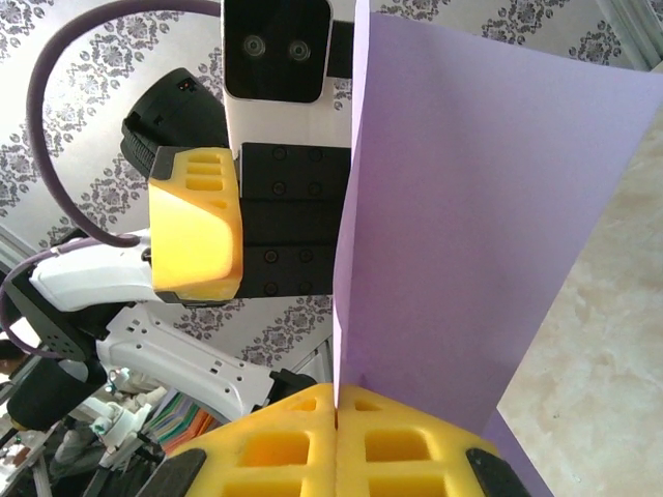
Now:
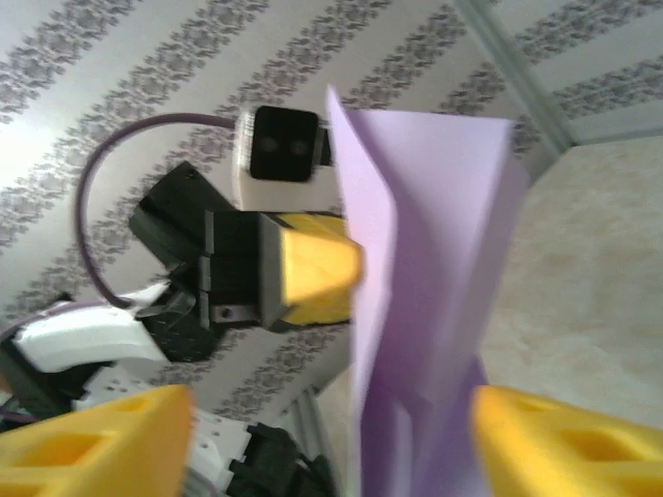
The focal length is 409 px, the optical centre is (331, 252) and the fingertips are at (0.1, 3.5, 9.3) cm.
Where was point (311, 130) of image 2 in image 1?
[320, 24]
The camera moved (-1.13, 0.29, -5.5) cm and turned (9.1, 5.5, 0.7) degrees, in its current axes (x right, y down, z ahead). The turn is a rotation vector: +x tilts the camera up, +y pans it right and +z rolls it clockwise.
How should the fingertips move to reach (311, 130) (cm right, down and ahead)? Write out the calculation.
Match in image 1: (320, 24)
Lens distortion: small
With the camera's turn undone = (320, 24) rotated by (-9.1, -5.5, -0.7) degrees = (280, 102)
Shift in x = 280 - 311 = -31 px
Pixels from centre = 280 - 331 = -51 px
Depth = (focal length * move right - pixels from centre * move ahead) / shift = (409 * (-1.13) - (-51) * (-5.5)) / (-31) = (-462.17 - 280.5) / (-31) = -742.67 / (-31) = 24.0 cm
Right of the camera = (x - centre x) * depth / focal length = (311 - 331) * 24.0 / 409 = -1.2 cm
Down from the camera = (y - centre y) * depth / focal length = (130 - 252) * 24.0 / 409 = -7.2 cm
From the fingertips = (right, down, depth) - fingertips = (-1.2, -7.2, 24.0) - (0.1, 3.5, 9.3) = (-1.3, -10.7, 14.7) cm
Between the fingers? no
